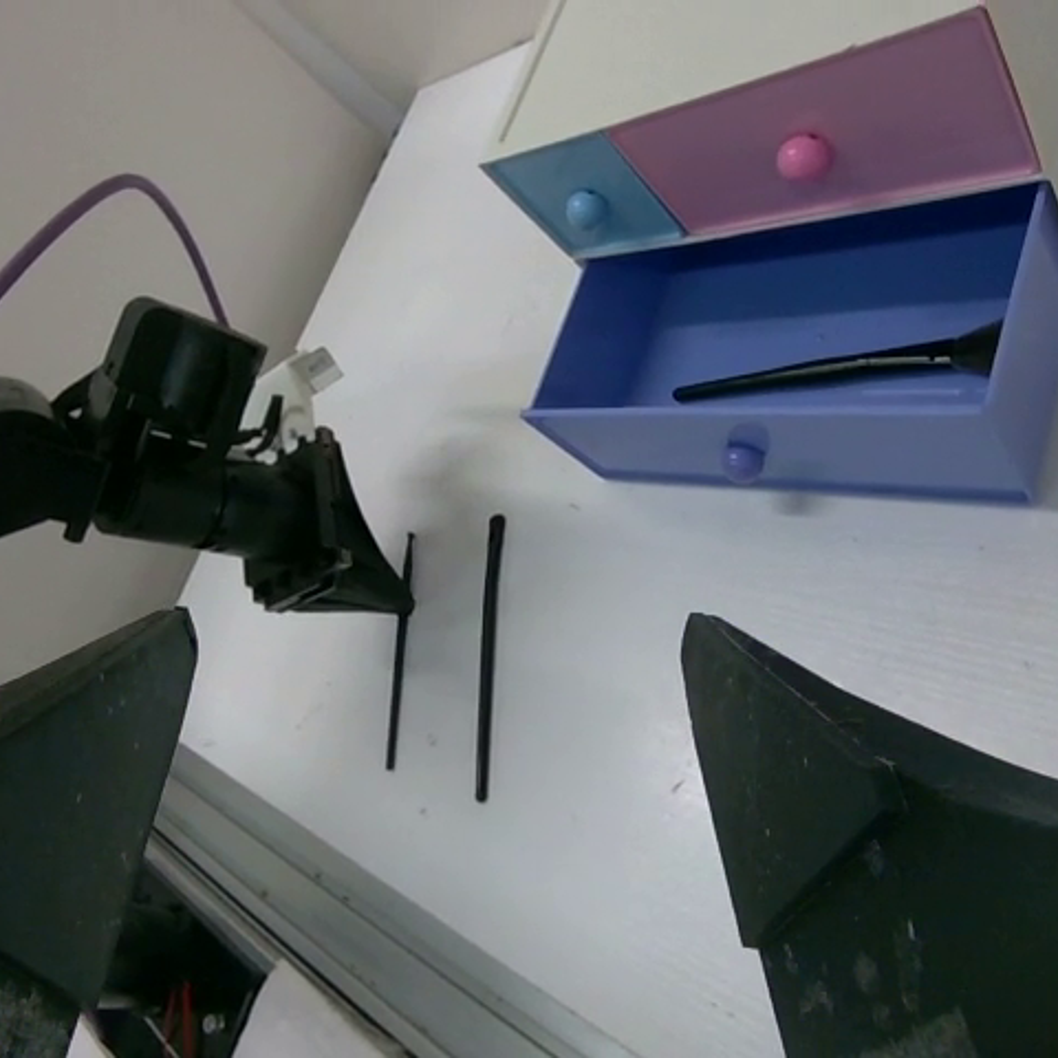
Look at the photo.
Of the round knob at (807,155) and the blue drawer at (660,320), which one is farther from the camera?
The blue drawer is more distant.
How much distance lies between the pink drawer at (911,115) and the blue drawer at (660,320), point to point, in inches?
8.5 inches
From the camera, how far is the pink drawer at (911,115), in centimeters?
30.1 centimeters.
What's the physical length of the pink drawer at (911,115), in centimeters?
About 14.5 centimeters.
